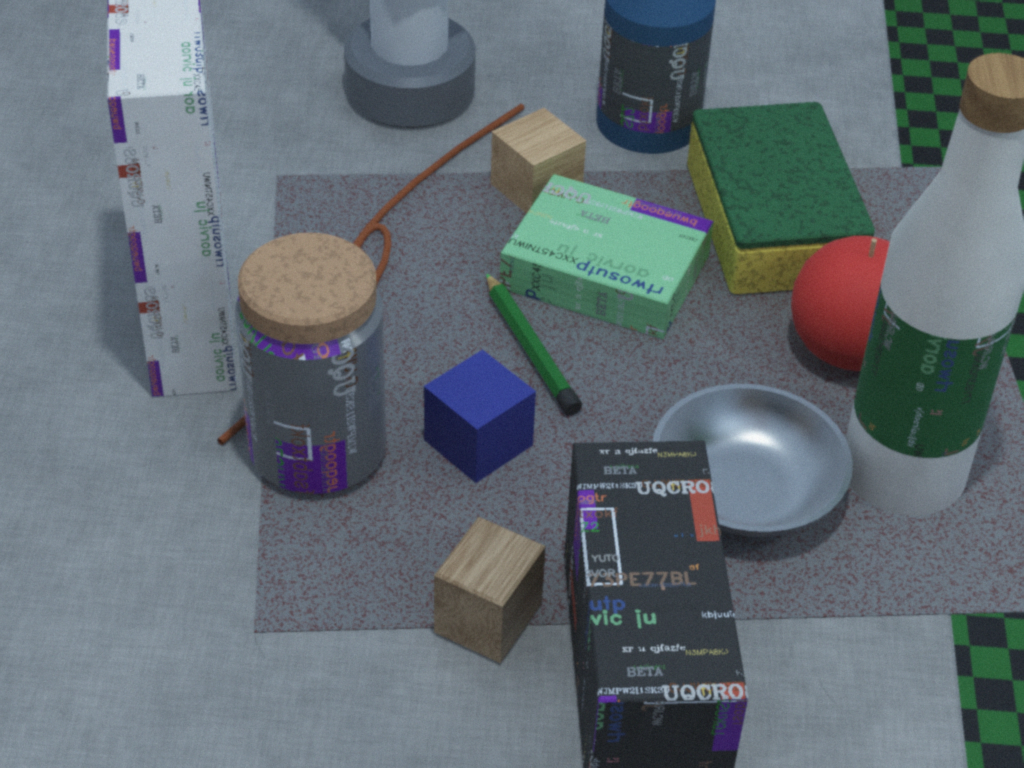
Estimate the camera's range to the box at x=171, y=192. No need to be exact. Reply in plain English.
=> The depth is 85cm.
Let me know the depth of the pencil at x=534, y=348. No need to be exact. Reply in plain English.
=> Somewhere near 95cm.
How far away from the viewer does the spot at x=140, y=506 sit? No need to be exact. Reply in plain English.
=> I'd say 88cm.
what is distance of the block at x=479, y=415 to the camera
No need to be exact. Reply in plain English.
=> The block at x=479, y=415 sits about 88cm away.
